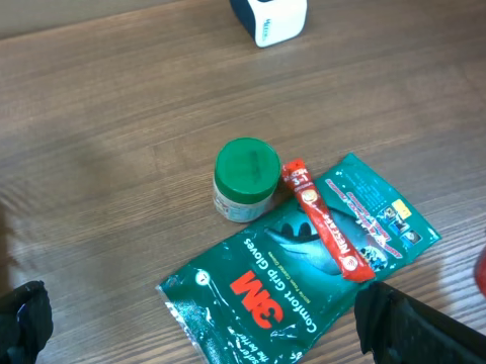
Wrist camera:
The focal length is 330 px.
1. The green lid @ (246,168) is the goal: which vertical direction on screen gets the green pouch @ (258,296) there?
Up
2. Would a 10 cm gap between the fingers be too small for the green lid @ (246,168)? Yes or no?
No
